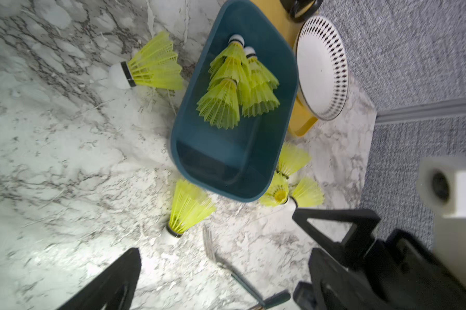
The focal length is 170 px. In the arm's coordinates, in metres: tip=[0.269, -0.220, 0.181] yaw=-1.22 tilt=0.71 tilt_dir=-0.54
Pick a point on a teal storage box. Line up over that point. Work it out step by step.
Teal storage box: at (227, 160)
Spot straight below the gripper: (151, 193)
Error right in the image ~ 0.121 m
Error up in the image ~ 0.037 m
Image right, in the arm's axes = (cos(yaw), sin(yaw)) = (cos(-1.22), sin(-1.22)) = (0.344, -0.939)
Image up, in the arm's axes = (-sin(yaw), cos(yaw)) = (0.939, 0.344)
Move = error right * image right + error up * image up = 0.121 * (0.344, -0.939) + 0.037 * (0.939, 0.344) = (0.076, -0.101) m
Target = tip + move = (0.269, -0.220) + (0.076, -0.101) = (0.345, -0.321) m
Length of the move = sqrt(0.076**2 + (-0.101)**2) = 0.126 m
Already lined up (within 0.02 m)? 0.126 >= 0.02, so no
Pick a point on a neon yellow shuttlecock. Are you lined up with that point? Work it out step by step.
Neon yellow shuttlecock: at (307, 195)
Spot straight below the gripper: (151, 193)
Error right in the image ~ 0.301 m
Error up in the image ~ -0.037 m
Image right, in the arm's axes = (cos(yaw), sin(yaw)) = (cos(-1.22), sin(-1.22)) = (0.344, -0.939)
Image up, in the arm's axes = (-sin(yaw), cos(yaw)) = (0.939, 0.344)
Move = error right * image right + error up * image up = 0.301 * (0.344, -0.939) + (-0.037) * (0.939, 0.344) = (0.069, -0.295) m
Target = tip + move = (0.269, -0.220) + (0.069, -0.295) = (0.338, -0.515) m
Length of the move = sqrt(0.069**2 + (-0.295)**2) = 0.303 m
Lined up (within 0.02 m)? 0.303 >= 0.02, so no
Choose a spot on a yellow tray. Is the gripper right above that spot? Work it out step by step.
Yellow tray: at (302, 121)
Spot straight below the gripper: (151, 193)
Error right in the image ~ 0.327 m
Error up in the image ~ 0.114 m
Image right, in the arm's axes = (cos(yaw), sin(yaw)) = (cos(-1.22), sin(-1.22)) = (0.344, -0.939)
Image up, in the arm's axes = (-sin(yaw), cos(yaw)) = (0.939, 0.344)
Move = error right * image right + error up * image up = 0.327 * (0.344, -0.939) + 0.114 * (0.939, 0.344) = (0.220, -0.268) m
Target = tip + move = (0.269, -0.220) + (0.220, -0.268) = (0.489, -0.488) m
Length of the move = sqrt(0.220**2 + (-0.268)**2) = 0.347 m
Lined up (within 0.02 m)? 0.347 >= 0.02, so no
